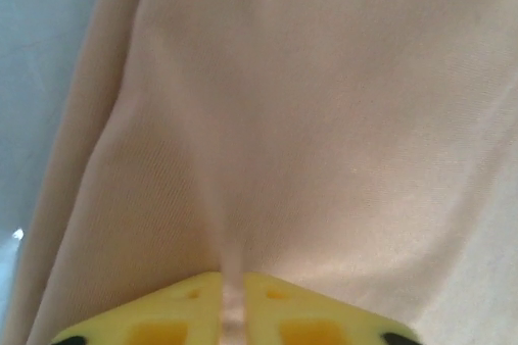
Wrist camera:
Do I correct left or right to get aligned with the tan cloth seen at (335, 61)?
Right

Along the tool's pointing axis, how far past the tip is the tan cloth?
23 millimeters

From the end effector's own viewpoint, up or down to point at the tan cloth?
Up

